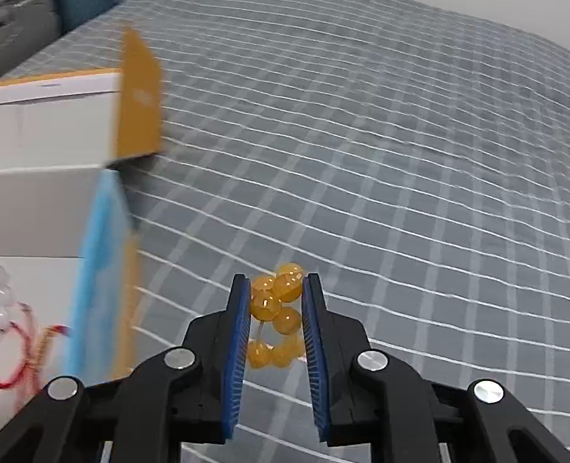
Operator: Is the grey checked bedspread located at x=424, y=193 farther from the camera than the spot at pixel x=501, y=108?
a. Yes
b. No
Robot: b. No
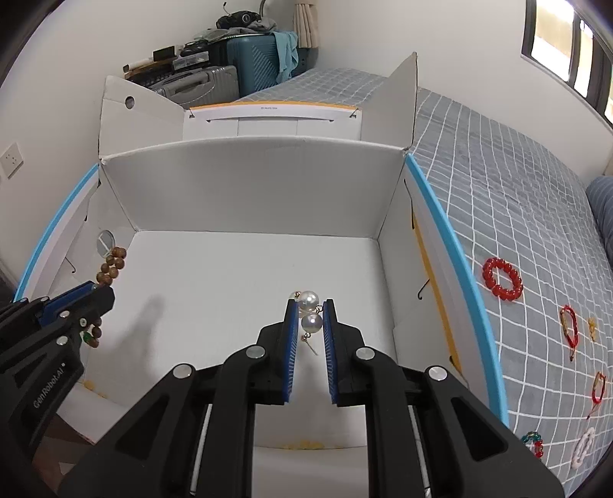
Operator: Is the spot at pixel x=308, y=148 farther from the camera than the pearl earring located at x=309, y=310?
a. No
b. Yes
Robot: b. Yes
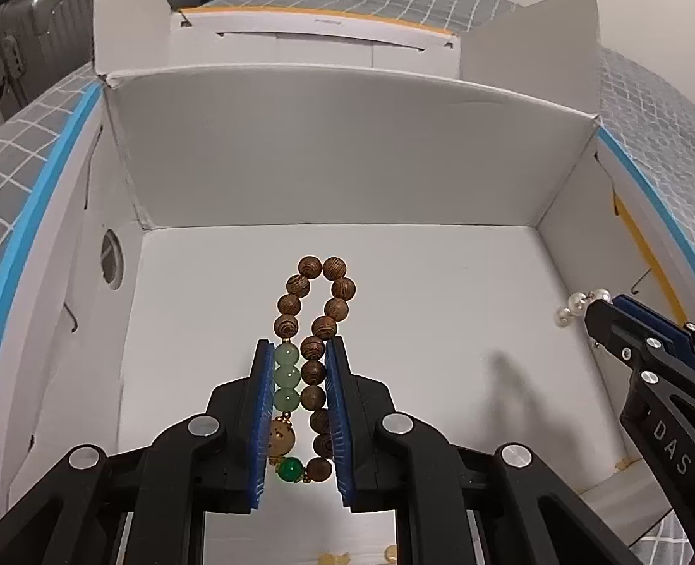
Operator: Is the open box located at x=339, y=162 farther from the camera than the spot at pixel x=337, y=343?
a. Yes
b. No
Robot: a. Yes
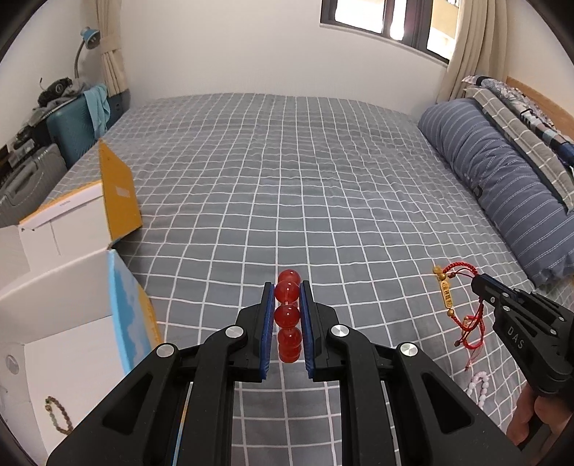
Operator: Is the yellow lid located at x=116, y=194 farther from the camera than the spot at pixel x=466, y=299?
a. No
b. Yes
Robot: a. No
